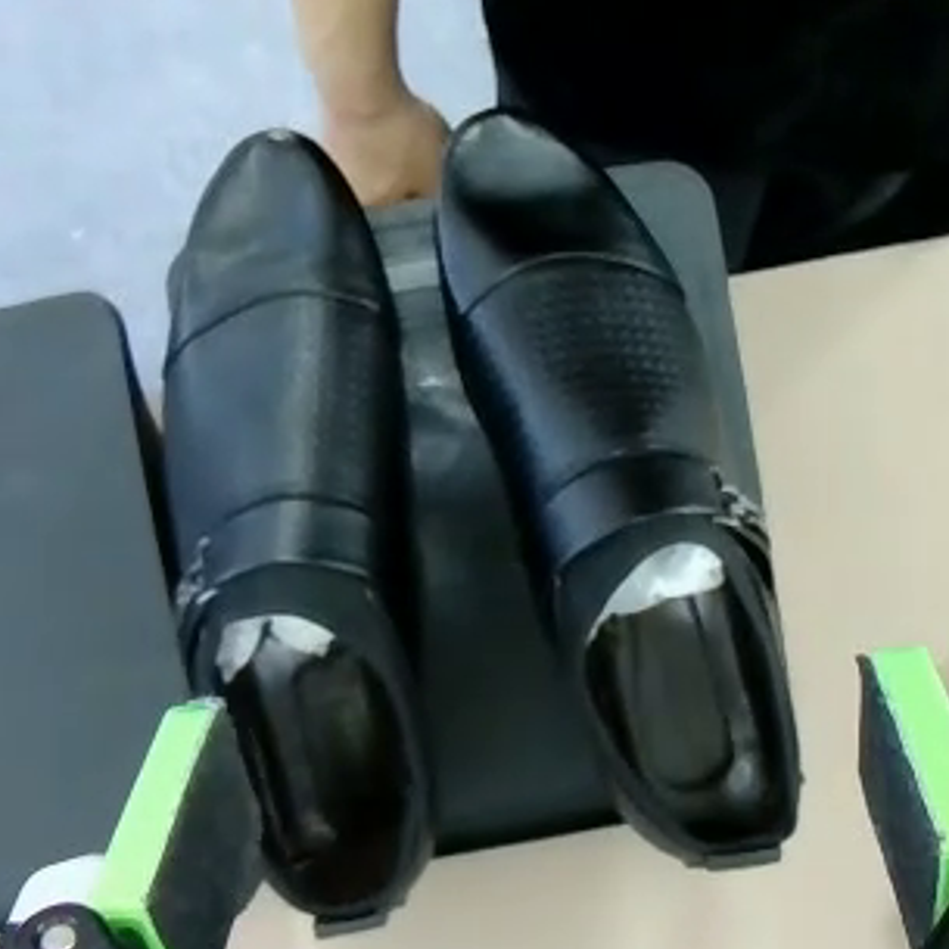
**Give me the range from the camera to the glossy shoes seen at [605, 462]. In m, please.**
That's 0.344m.

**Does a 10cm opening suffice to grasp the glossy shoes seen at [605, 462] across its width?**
yes

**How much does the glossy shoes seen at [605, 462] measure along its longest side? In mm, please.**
264mm or so.

